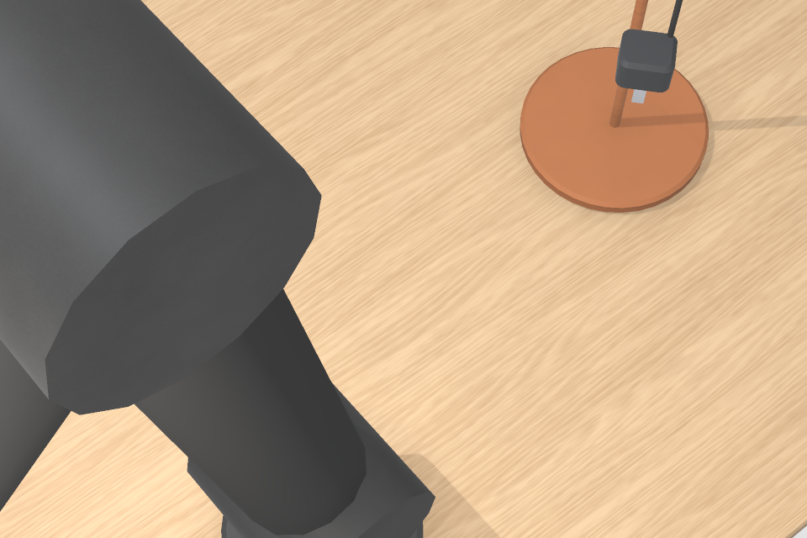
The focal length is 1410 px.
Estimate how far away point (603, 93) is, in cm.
114.0
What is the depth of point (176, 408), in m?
0.572
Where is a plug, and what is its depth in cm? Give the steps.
Location: (646, 62)
Edge pixels: (617, 63), (673, 70)
Apparent span = sqrt((673 - 617)^2 + (70 - 63)^2) = 56 px
Real span ≈ 2.8 cm
Depth = focal length * real span / apparent span = 1410 * 2.8 / 56 = 70.5 cm
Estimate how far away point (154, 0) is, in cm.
120.4
